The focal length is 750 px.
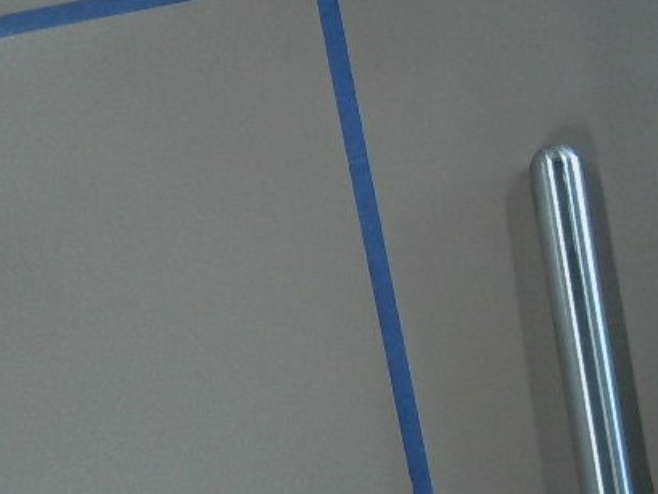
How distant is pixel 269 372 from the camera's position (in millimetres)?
365

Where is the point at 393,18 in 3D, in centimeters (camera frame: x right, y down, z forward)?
(3.1, -10.8, 35.7)

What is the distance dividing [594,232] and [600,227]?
15mm

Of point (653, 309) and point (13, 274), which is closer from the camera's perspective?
point (653, 309)

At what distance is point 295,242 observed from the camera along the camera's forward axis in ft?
1.191

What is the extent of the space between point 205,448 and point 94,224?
0.394ft

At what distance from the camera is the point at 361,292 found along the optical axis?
0.361m

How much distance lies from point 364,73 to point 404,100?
2.3 centimetres

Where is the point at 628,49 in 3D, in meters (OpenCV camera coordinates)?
(0.142, -0.094, 0.349)

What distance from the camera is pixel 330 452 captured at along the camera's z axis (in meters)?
0.363

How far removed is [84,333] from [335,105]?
0.535ft

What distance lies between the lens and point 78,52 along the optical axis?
36.9cm

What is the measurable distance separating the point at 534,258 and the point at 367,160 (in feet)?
0.306

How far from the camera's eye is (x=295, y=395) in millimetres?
364

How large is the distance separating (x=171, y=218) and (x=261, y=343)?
0.074 metres

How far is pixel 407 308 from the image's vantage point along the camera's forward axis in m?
0.359

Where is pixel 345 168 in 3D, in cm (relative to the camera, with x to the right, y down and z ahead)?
(0.8, -3.8, 36.0)

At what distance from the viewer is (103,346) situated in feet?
1.216

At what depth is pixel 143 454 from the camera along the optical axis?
1.214 ft
